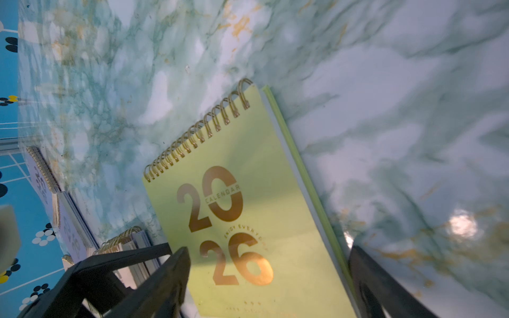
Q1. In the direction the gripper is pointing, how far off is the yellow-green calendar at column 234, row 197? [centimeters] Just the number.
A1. 3.3

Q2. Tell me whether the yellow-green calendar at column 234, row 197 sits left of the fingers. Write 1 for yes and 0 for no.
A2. 1

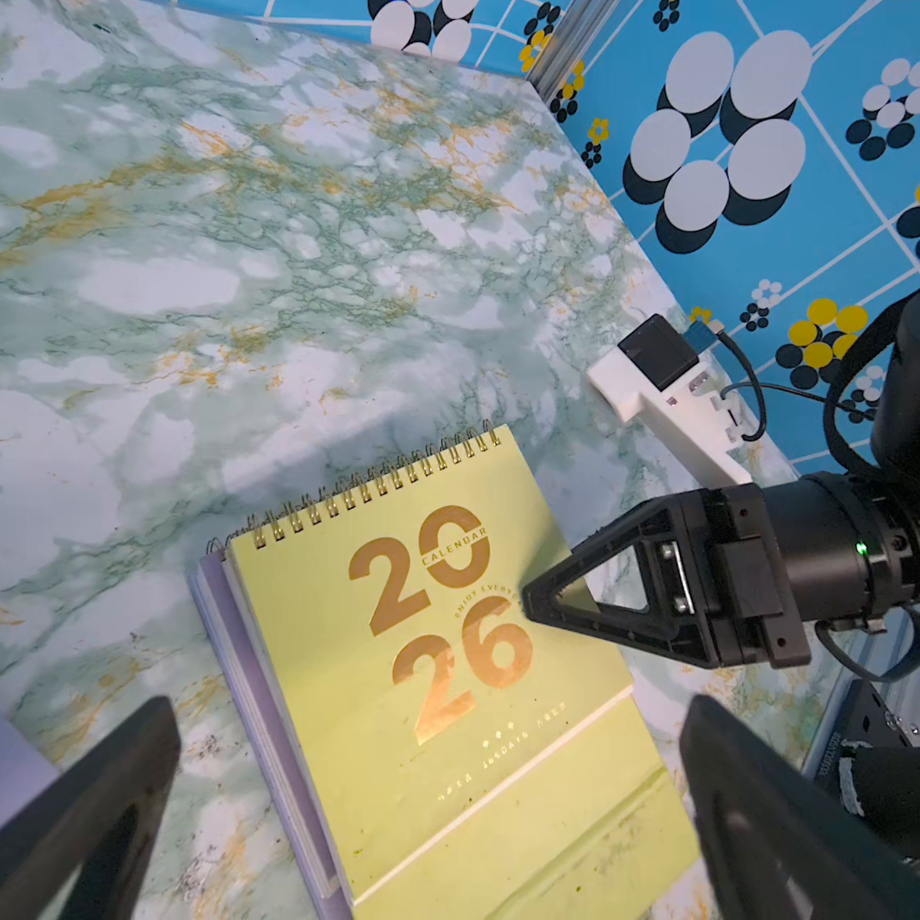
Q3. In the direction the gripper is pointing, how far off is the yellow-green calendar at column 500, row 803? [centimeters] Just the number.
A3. 7.0

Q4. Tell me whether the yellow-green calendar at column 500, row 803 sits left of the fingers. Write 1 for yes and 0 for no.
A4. 0

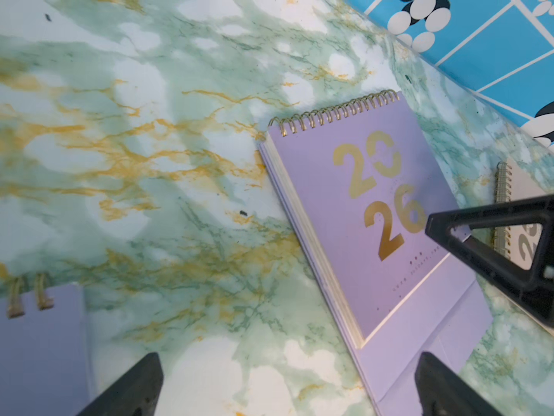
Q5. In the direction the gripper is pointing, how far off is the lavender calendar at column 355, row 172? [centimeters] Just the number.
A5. 13.1

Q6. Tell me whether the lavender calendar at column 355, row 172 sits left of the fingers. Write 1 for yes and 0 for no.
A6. 0

